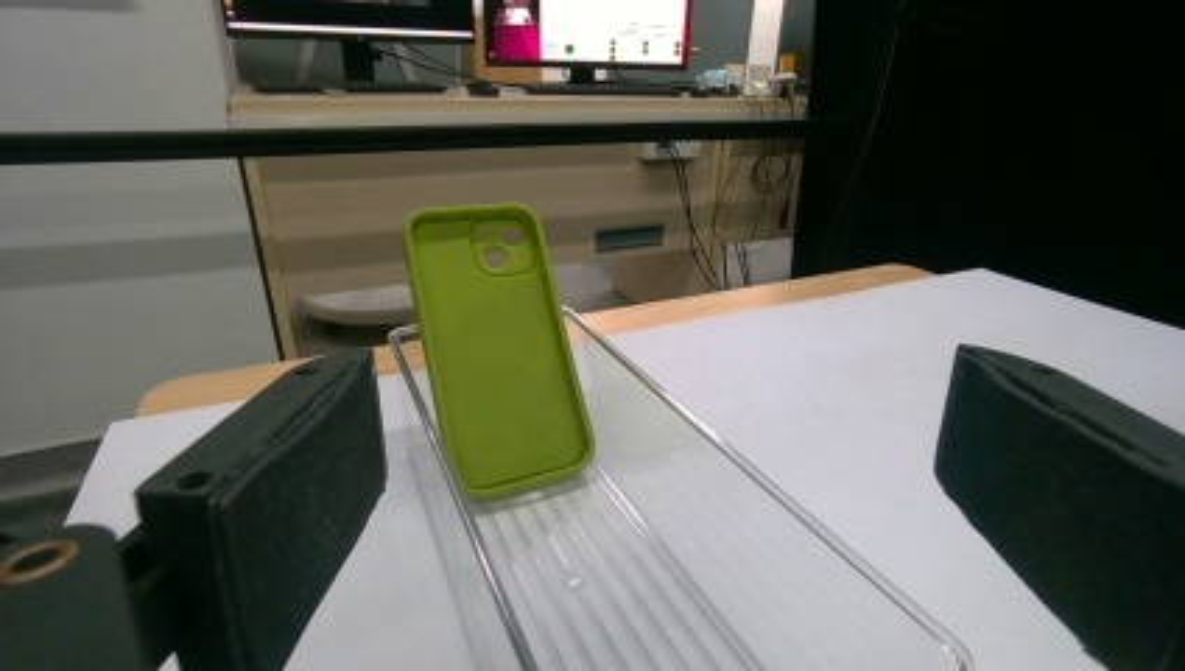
How broad is the lime-green silicone phone case at (x=512, y=415) (cm)?
Answer:
7.5
Figure out whether the lime-green silicone phone case at (x=512, y=415) or the tray at (x=655, y=566) is nearer the camera.
Answer:
tray
From end to end, how long is the lime-green silicone phone case at (x=512, y=415) (cm)?
Answer:
15.5
